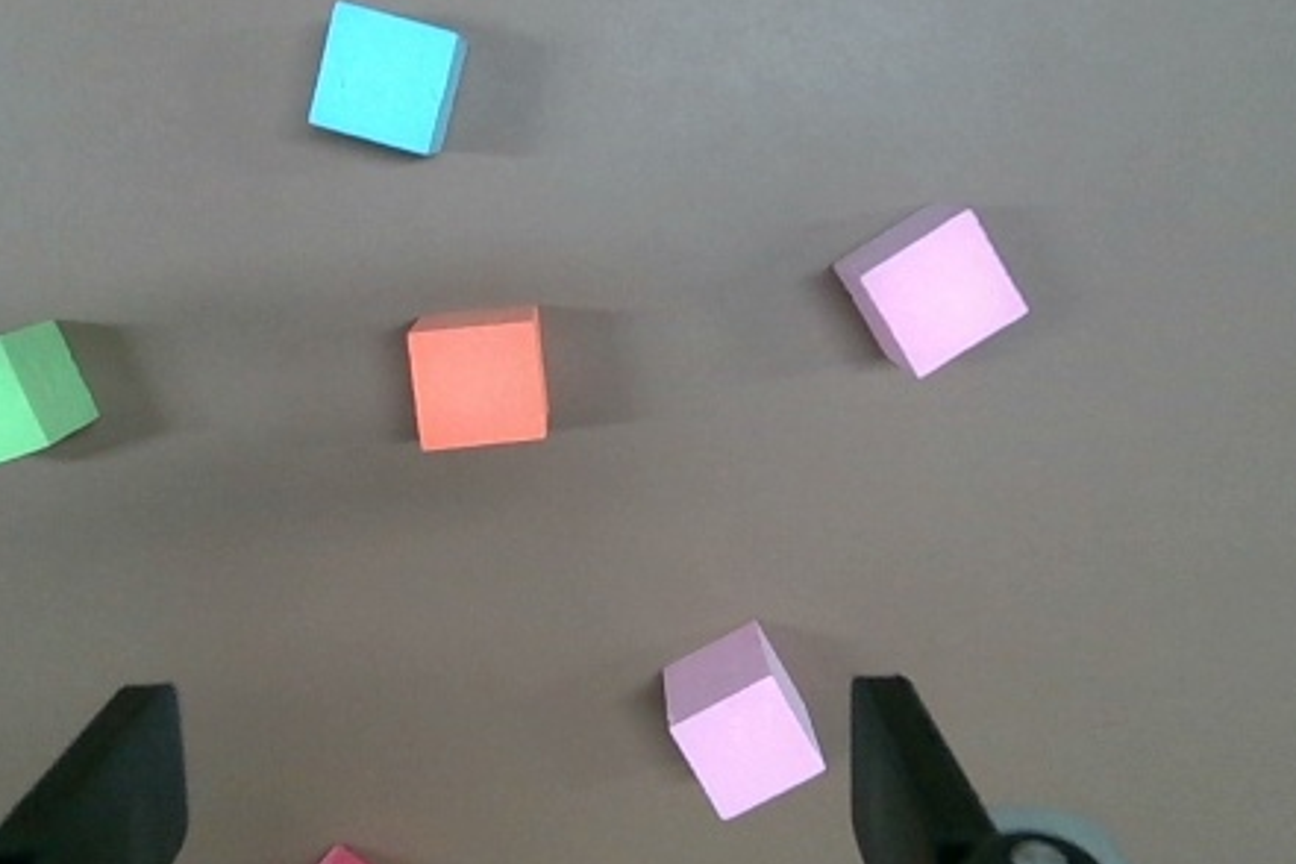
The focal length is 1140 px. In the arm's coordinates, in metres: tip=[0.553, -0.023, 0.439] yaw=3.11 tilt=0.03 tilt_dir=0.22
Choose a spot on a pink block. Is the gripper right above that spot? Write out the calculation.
Pink block: at (744, 718)
Spot straight below the gripper: (587, 290)
Offset right in the picture ≈ 0.078 m
Offset up in the picture ≈ -0.209 m
Picture right, in the arm's axes = (cos(yaw), sin(yaw)) = (cos(3.11), sin(3.11)) = (-1.000, 0.032)
Picture up, in the arm's axes = (-sin(yaw), cos(yaw)) = (-0.032, -1.000)
Move = offset right · picture right + offset up · picture up = 0.078 · (-1.000, 0.032) + (-0.209) · (-0.032, -1.000) = (-0.071, 0.211) m
New position = tip + move = (0.553, -0.023) + (-0.071, 0.211) = (0.482, 0.188) m
Distance to move = √((-0.071)² + 0.211²) = 0.223 m
Lined up (within 0.02 m)? 0.223 ≥ 0.02, so no
